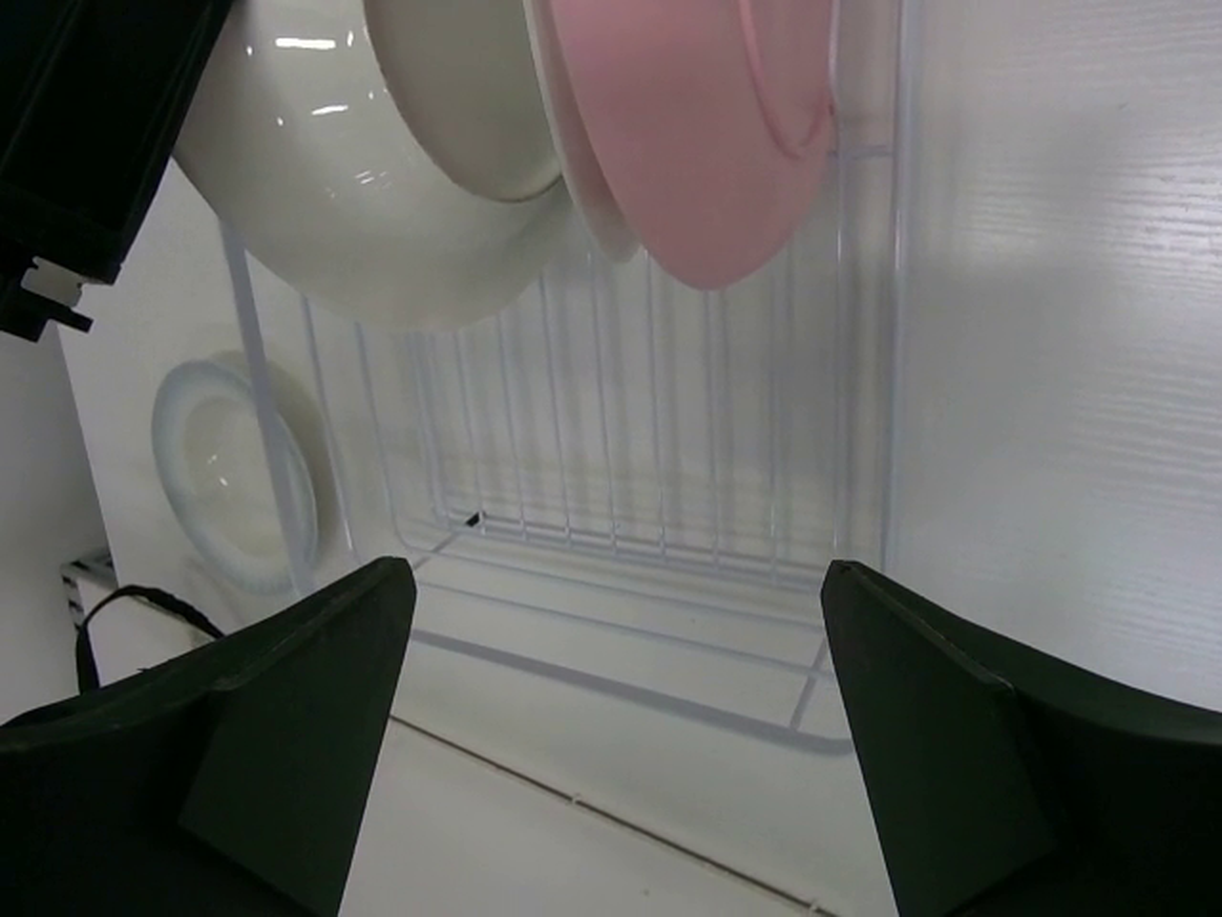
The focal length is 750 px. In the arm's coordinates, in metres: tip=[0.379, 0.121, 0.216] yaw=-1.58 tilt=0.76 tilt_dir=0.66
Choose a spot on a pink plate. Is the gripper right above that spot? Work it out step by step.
Pink plate: pixel (701, 96)
Where the gripper would land: (872, 392)
Error right in the image ~ -0.005 m
Error up in the image ~ 0.096 m
Image right, in the arm's axes = (cos(yaw), sin(yaw)) = (cos(-1.58), sin(-1.58)) = (-0.009, -1.000)
Image up, in the arm's axes = (-sin(yaw), cos(yaw)) = (1.000, -0.009)
Move = error right * image right + error up * image up = -0.005 * (-0.009, -1.000) + 0.096 * (1.000, -0.009) = (0.096, 0.004) m
New position = tip + move = (0.379, 0.121) + (0.096, 0.004) = (0.475, 0.125) m
Distance to move = sqrt(0.096**2 + 0.004**2) = 0.096 m
Lined up (within 0.02 m)? 0.096 >= 0.02, so no
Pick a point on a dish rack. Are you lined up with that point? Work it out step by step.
Dish rack: pixel (642, 440)
Where the gripper would land: (872, 392)
Error right in the image ~ -0.119 m
Error up in the image ~ -0.036 m
Image right, in the arm's axes = (cos(yaw), sin(yaw)) = (cos(-1.58), sin(-1.58)) = (-0.009, -1.000)
Image up, in the arm's axes = (-sin(yaw), cos(yaw)) = (1.000, -0.009)
Move = error right * image right + error up * image up = -0.119 * (-0.009, -1.000) + (-0.036) * (1.000, -0.009) = (-0.035, 0.119) m
New position = tip + move = (0.379, 0.121) + (-0.035, 0.119) = (0.344, 0.240) m
Distance to move = sqrt((-0.035)**2 + 0.119**2) = 0.124 m
Lined up (within 0.02 m)? 0.124 >= 0.02, so no
